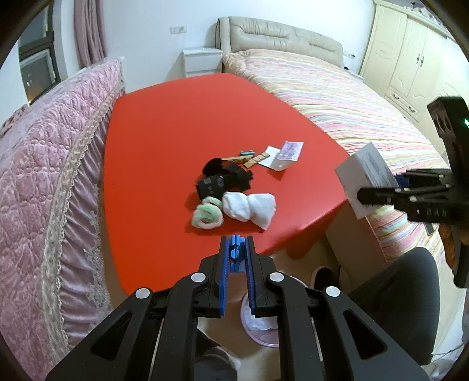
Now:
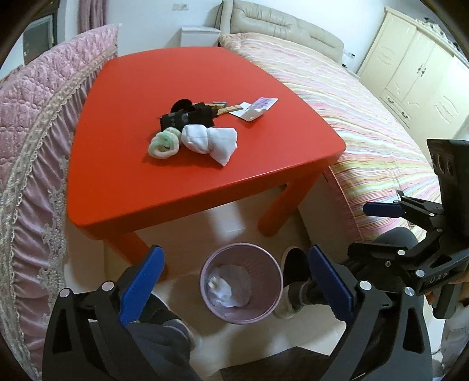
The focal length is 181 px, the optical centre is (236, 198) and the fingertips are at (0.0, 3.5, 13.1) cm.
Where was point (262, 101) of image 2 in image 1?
[288, 148]
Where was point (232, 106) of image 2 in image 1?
[260, 155]
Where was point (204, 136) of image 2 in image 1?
[245, 207]
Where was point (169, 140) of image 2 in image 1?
[213, 213]
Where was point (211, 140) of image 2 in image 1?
[253, 210]
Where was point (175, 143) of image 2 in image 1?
[219, 216]
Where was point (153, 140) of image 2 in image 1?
[196, 213]
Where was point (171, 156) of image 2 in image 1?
[215, 227]
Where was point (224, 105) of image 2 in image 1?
[252, 155]
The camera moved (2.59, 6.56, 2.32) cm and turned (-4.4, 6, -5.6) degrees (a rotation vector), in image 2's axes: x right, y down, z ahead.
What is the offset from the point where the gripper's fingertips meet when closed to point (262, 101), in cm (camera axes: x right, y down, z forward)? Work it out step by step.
In image 1: (288, 148)
Lens distortion: too large to triangulate
Depth ≈ 28.8 cm
Right of the camera ≈ 4.6 cm
Down from the camera ≈ -17.3 cm
From the fingertips = (right, down, depth) − fingertips = (4.6, -17.3, 28.8) − (0.0, 3.5, 13.1) = (4.6, -20.8, 15.7) cm
If I closed now, would that point be between the fingertips? no
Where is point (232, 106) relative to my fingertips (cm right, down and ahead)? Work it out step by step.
In image 1: (260, 155)
Lens distortion: too large to triangulate
Depth ≈ 30.2 cm
Right of the camera ≈ -0.7 cm
Down from the camera ≈ -16.9 cm
From the fingertips = (right, down, depth) − fingertips = (-0.7, -16.9, 30.2) − (0.0, 3.5, 13.1) = (-0.7, -20.4, 17.1) cm
If I closed now, would that point be between the fingertips? no
